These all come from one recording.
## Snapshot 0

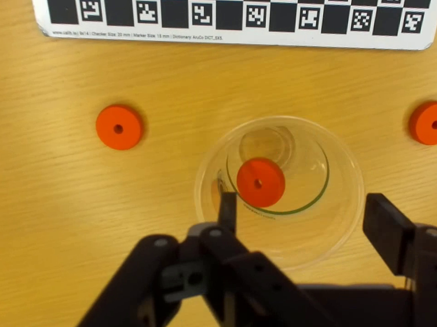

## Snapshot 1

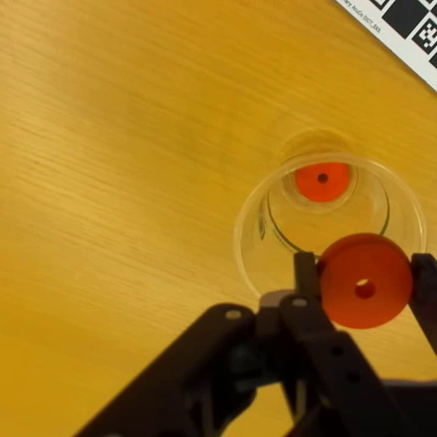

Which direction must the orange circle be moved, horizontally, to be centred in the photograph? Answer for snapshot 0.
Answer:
right
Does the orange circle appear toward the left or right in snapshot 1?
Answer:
right
